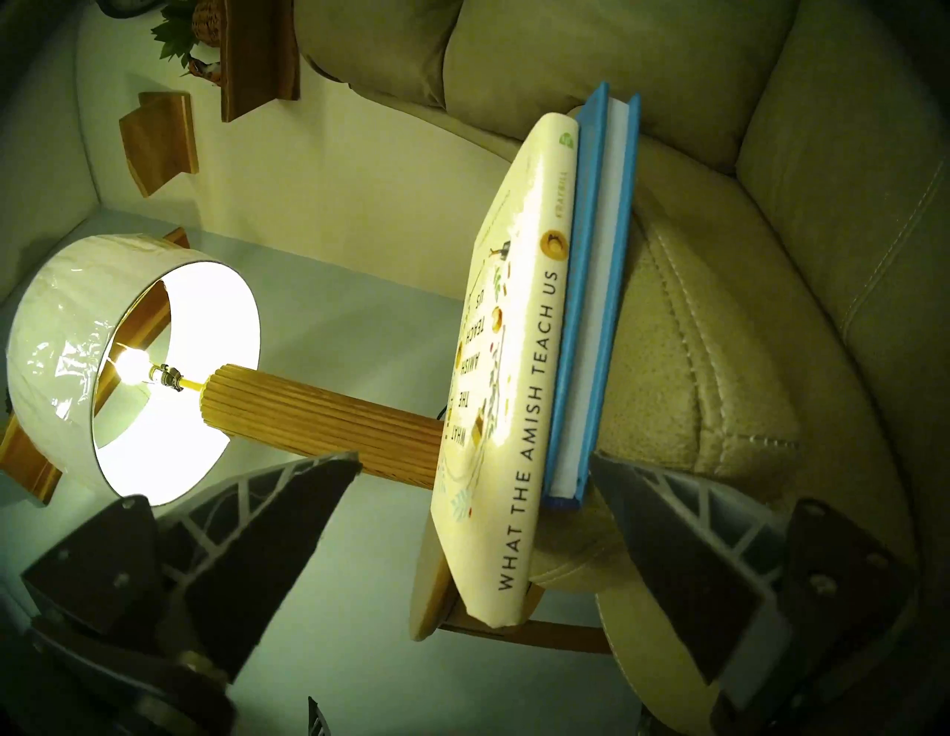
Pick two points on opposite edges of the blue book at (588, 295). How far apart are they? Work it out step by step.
Physical size ~ 1.8 cm
Endpoints: (566, 293), (619, 298)
Size in pixels = sqrt((619 - 566)**2 + (298 - 293)**2) = 53 px
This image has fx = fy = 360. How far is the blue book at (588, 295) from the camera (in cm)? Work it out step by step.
Depth = focal length * physical size / size in pixels = 360 * 1.8 / 53 = 12.2 cm
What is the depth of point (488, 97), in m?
0.42
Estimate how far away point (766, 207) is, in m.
0.28
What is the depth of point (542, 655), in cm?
75.7
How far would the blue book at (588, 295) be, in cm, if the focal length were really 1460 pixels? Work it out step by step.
Depth = focal length * physical size / size in pixels = 1460 * 1.8 / 53 = 49.6 cm
